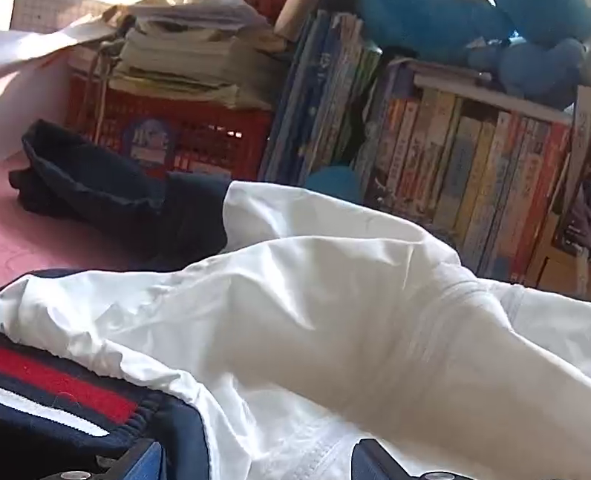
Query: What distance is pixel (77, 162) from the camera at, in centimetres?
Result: Its depth is about 56 centimetres.
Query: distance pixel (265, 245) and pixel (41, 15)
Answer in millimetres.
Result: About 732 millimetres apart.
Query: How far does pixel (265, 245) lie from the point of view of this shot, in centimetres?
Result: It's about 27 centimetres away.
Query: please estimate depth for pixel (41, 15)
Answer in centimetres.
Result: Roughly 77 centimetres.
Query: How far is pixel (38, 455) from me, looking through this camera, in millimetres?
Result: Close to 152 millimetres.
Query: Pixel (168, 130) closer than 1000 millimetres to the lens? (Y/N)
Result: Y
